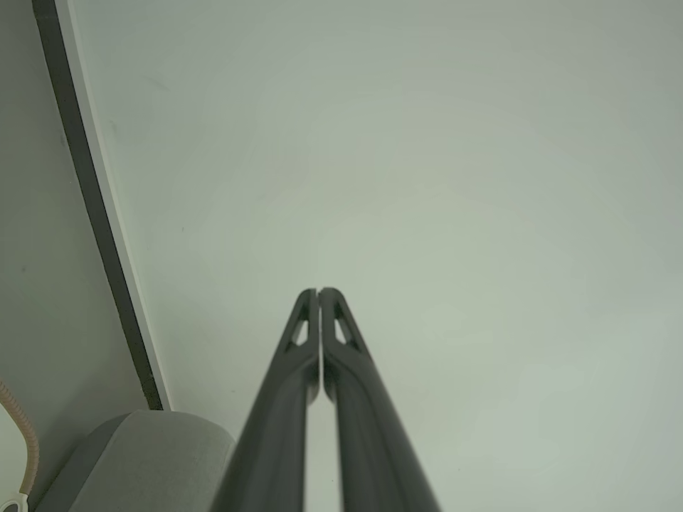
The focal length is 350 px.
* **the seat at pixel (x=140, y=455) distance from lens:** 0.579 metres
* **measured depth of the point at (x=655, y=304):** 0.834 metres
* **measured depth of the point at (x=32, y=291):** 0.547 metres
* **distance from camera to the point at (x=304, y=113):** 0.633 metres
